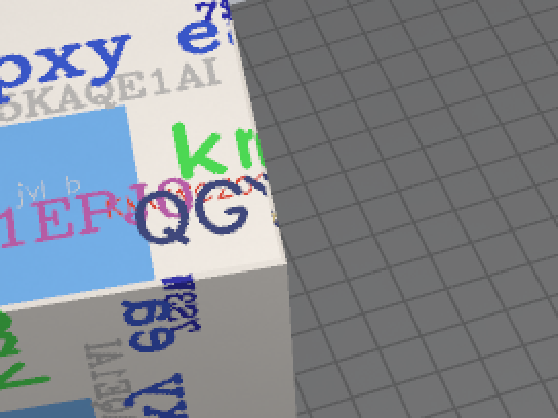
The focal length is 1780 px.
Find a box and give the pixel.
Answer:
[70, 351]

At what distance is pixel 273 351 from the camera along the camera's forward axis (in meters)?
0.315

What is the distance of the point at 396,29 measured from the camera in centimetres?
60.1

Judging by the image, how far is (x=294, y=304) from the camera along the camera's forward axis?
0.537 m

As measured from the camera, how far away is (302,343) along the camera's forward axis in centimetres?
52.9
